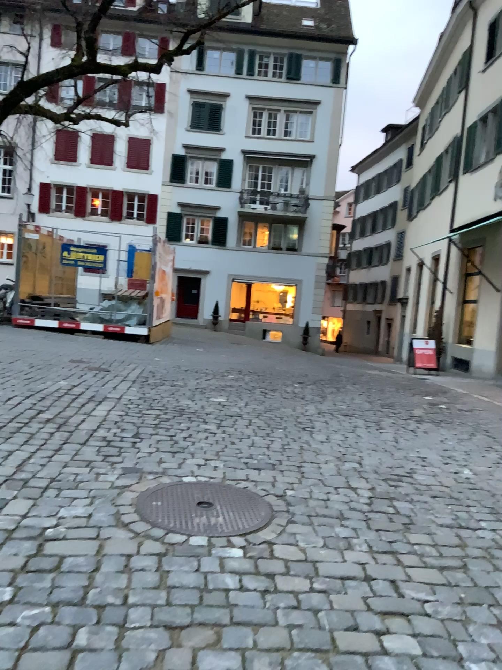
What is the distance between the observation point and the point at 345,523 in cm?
307

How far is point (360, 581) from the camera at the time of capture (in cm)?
246

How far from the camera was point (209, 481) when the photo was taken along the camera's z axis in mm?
3527

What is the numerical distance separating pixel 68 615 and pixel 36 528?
763 mm

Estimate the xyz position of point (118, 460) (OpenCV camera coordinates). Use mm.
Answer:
(-907, 910, 3793)

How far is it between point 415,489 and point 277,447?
1182 millimetres

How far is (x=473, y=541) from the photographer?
118 inches

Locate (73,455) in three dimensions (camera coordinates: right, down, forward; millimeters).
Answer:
(-1218, 879, 3816)

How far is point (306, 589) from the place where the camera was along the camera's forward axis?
2.35 meters

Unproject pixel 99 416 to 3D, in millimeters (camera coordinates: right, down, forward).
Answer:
(-1331, 781, 4891)

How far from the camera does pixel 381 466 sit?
4242 millimetres

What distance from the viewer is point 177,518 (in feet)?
9.55

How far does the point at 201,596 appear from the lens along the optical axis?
2.22 m

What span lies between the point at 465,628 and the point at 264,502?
1308 millimetres

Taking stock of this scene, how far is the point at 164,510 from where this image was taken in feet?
9.84
